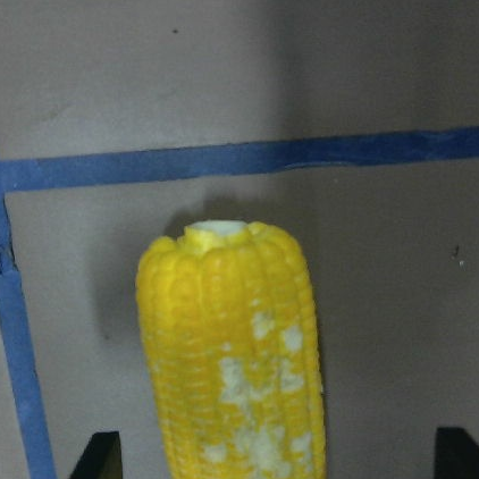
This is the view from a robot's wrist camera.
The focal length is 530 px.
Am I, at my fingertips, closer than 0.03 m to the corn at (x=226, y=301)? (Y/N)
N
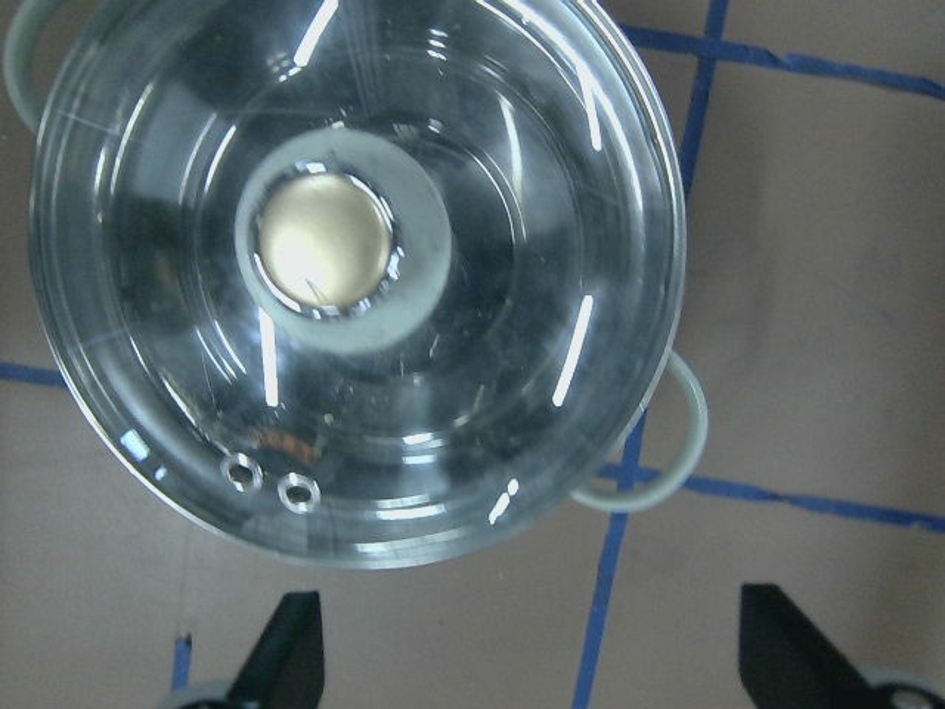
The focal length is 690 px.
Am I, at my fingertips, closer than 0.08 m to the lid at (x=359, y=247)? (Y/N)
N
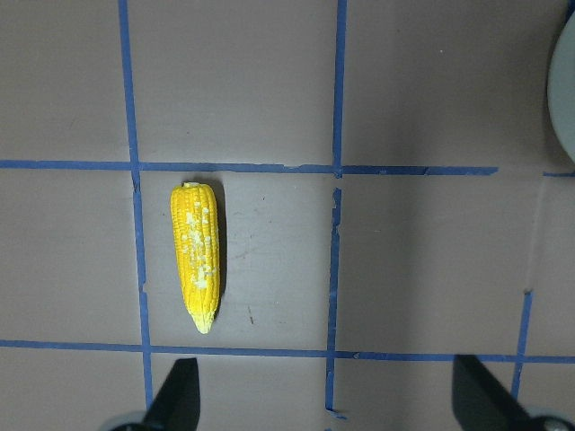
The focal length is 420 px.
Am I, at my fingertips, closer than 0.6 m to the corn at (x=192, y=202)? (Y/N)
Y
